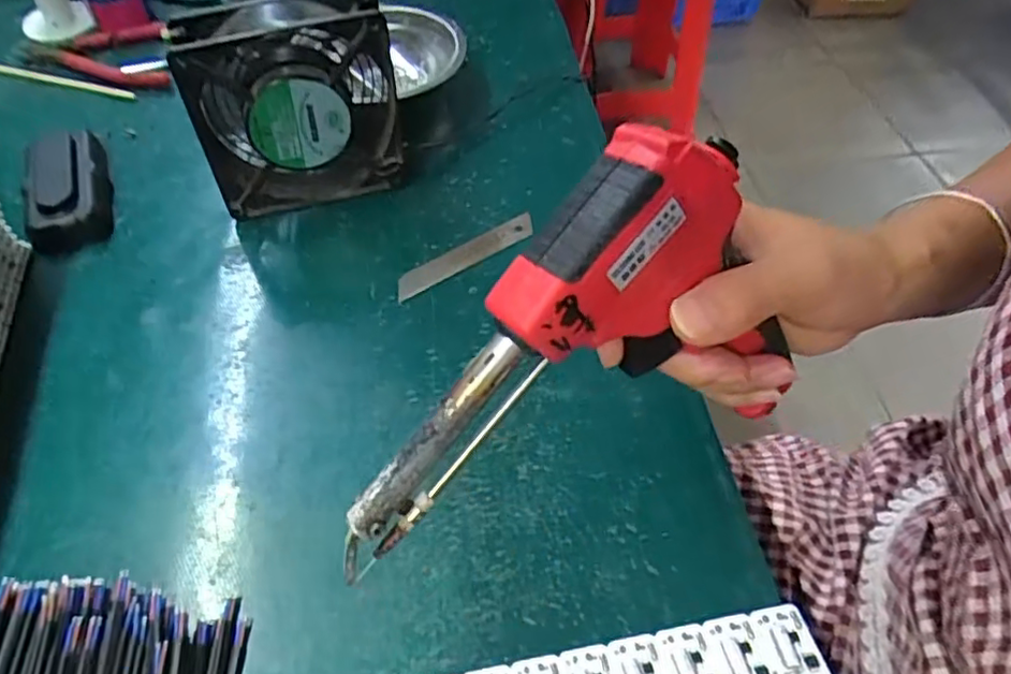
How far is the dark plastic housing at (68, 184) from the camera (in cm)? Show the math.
Edges: (67, 131), (67, 254)
True size ~ 8.4 cm
Size in the image = 254 - 131 = 123 px
Focal length ~ 680 px
Distance = focal length * true size / size in the image = 680 * 8.4 / 123 = 46.4 cm
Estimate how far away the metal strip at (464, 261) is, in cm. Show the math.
Edges: (398, 291), (532, 220)
True size ~ 9.3 cm
Size in the image = sqrt((532 - 398)**2 + (291 - 220)**2) = 152 px
Distance = focal length * true size / size in the image = 680 * 9.3 / 152 = 41.6 cm
